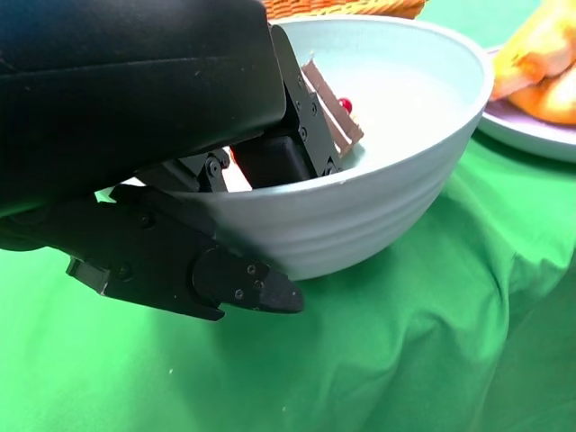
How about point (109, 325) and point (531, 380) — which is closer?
point (109, 325)

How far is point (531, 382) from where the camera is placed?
266 mm

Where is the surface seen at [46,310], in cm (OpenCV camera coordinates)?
(-14.5, 5.5, 20.4)

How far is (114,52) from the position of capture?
6.6 cm

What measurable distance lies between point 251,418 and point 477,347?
4.39 inches

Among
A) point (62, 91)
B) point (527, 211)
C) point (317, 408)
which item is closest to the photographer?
point (62, 91)

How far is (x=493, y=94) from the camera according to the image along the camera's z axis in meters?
0.28

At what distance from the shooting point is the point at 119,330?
0.618 ft

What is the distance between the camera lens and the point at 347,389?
15.6 centimetres

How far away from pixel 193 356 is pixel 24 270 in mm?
144

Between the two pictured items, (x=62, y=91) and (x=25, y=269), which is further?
(x=25, y=269)

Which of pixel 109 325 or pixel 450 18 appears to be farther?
pixel 450 18

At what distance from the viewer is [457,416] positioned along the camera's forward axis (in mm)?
172

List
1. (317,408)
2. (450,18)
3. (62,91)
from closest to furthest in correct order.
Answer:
(62,91) → (317,408) → (450,18)

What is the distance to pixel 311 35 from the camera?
257mm

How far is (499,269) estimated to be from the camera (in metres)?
0.18

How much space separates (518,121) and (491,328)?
0.619 feet

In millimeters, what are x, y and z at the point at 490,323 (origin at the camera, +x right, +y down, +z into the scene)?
(98, 53, 174)

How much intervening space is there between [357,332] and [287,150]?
0.10m

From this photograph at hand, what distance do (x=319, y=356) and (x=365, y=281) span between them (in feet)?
0.16

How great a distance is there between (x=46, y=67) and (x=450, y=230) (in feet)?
0.66

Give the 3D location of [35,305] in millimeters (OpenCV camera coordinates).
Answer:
(-154, 53, 207)

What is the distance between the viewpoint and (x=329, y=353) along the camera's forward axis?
16.6 centimetres
